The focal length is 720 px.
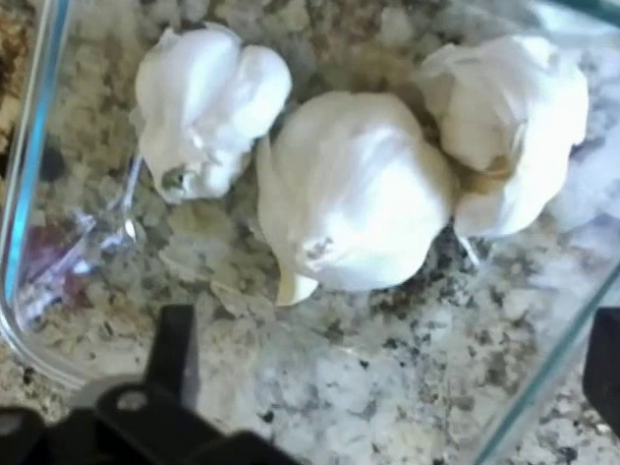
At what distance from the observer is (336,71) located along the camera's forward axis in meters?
0.24

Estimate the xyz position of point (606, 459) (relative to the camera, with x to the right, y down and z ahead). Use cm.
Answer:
(11.3, 8.7, 28.0)

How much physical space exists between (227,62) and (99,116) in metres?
0.06

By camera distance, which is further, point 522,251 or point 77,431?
point 522,251

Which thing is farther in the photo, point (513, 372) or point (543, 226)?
point (513, 372)

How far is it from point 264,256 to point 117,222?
0.188 ft

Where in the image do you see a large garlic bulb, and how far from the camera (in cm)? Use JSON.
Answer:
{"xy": [355, 190], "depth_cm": 20.1}

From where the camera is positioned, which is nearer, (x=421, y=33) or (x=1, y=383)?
(x=421, y=33)

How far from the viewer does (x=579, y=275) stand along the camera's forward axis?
25.3 cm

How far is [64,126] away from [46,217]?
3.9cm

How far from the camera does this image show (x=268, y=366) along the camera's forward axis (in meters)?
0.29

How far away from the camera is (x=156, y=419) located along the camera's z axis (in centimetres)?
10.8

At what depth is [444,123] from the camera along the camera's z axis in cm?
21.1

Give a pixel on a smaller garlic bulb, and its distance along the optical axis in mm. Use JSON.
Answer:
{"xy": [207, 111], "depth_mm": 219}

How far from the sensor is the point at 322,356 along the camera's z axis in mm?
280

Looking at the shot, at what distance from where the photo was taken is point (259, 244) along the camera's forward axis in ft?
0.87

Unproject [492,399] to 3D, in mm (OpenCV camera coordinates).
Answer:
(70, 65, 279)

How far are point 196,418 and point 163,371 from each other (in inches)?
0.74

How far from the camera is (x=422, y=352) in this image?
0.27 m

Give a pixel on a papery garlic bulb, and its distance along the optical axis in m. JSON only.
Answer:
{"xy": [512, 130], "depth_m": 0.193}
